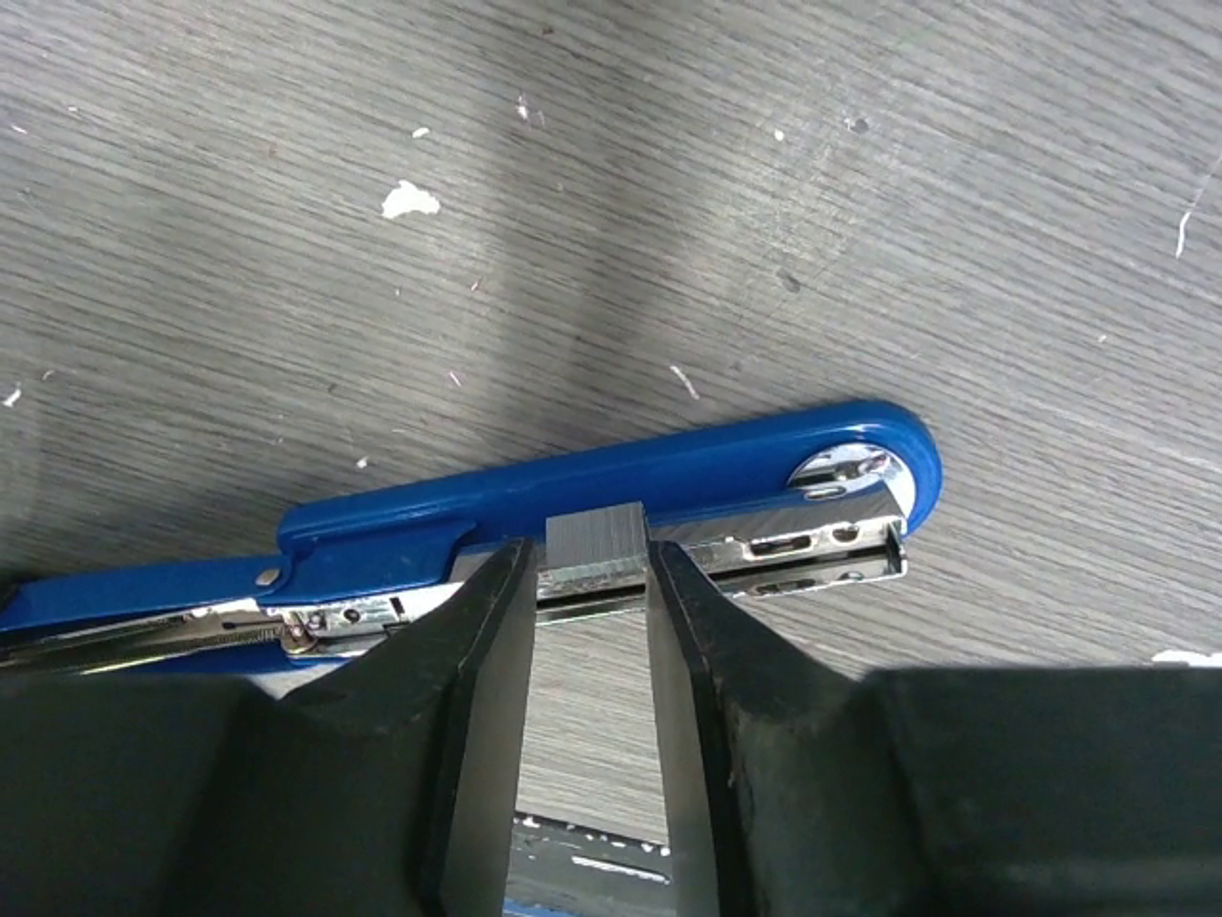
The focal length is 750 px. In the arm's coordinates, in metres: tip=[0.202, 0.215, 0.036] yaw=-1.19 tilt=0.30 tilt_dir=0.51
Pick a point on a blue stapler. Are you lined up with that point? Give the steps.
Blue stapler: at (799, 501)
Where the gripper would land: (590, 546)
Offset right in the image ~ 0.043 m
Offset up in the image ~ 0.004 m
Image right, in the arm's axes = (cos(yaw), sin(yaw)) = (cos(-1.19), sin(-1.19)) = (0.372, -0.928)
Image up, in the arm's axes = (-sin(yaw), cos(yaw)) = (0.928, 0.372)
Move = offset right * image right + offset up * image up = 0.043 * (0.372, -0.928) + 0.004 * (0.928, 0.372) = (0.020, -0.038) m
New position = tip + move = (0.202, 0.215) + (0.020, -0.038) = (0.222, 0.177) m
Distance to move = sqrt(0.020**2 + (-0.038)**2) = 0.043 m
Lined up (within 0.02 m)? 0.043 >= 0.02, so no
